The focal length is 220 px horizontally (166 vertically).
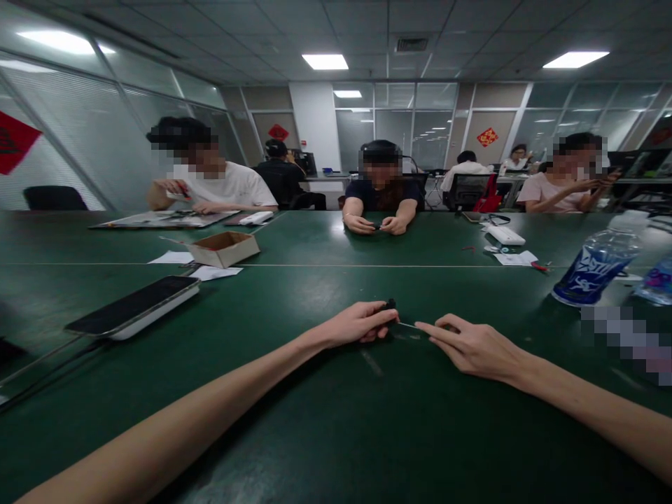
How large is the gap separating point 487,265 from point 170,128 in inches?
57.31

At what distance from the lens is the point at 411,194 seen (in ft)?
3.36

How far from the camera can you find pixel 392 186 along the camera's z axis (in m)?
1.03

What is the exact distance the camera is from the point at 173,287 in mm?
500

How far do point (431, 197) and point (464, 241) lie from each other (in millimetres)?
2701

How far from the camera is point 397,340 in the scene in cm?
32.4

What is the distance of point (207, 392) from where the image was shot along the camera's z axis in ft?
0.79

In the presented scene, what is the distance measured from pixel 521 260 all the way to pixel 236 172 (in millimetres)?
1386

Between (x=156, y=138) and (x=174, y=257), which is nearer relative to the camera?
(x=174, y=257)

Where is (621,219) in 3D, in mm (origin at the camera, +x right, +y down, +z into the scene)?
(433, -67, 247)

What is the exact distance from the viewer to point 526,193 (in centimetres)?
111.4

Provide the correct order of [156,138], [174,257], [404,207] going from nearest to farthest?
1. [174,257]
2. [404,207]
3. [156,138]

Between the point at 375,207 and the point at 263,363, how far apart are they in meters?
0.96

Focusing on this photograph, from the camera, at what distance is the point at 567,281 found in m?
0.33

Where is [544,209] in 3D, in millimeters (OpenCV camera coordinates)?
(1246, -343, 1071)

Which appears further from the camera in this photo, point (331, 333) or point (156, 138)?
point (156, 138)

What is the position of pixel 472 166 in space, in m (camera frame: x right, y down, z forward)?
(1.321, -1.108, 1.881)

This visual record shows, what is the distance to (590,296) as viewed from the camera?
0.31 m

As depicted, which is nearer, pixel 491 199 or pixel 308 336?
pixel 308 336

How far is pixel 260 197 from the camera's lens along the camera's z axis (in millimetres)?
1291

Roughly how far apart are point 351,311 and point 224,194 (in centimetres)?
129.2

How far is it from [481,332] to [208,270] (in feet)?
2.03

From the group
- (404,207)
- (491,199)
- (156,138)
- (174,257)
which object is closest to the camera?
(174,257)
